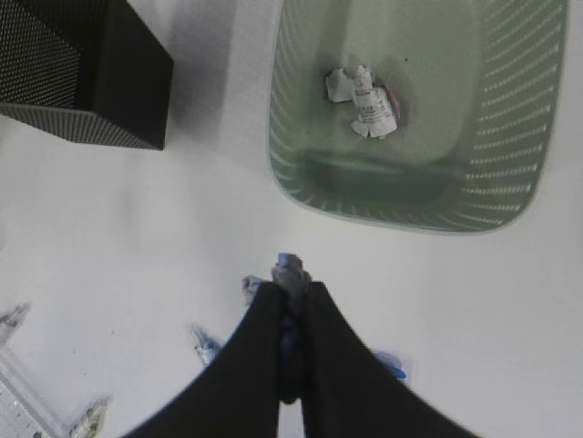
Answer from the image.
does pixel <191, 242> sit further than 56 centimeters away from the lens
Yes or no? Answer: no
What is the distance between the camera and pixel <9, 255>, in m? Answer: 0.339 meters
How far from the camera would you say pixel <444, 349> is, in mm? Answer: 319 millimeters
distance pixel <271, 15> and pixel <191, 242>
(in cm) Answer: 18.2 centimeters
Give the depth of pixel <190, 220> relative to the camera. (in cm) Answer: 33.4 centimeters
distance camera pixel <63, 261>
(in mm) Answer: 336 millimeters
